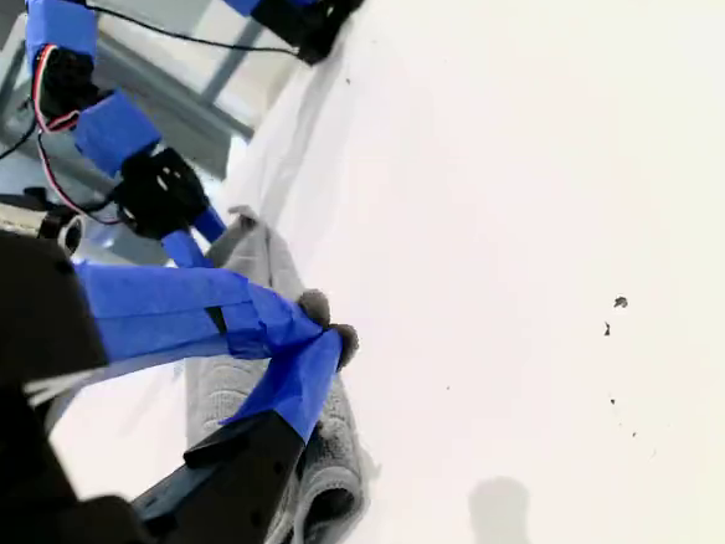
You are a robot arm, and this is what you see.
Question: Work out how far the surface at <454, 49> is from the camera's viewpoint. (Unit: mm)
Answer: 365mm.

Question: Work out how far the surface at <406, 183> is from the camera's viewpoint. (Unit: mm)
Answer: 323mm.

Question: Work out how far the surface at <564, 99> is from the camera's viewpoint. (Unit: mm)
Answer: 240mm.

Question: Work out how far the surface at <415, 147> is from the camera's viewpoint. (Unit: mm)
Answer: 340mm.

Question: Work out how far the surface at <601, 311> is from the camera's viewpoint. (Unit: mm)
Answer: 170mm.

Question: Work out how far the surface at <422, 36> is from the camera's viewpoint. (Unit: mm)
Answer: 422mm.

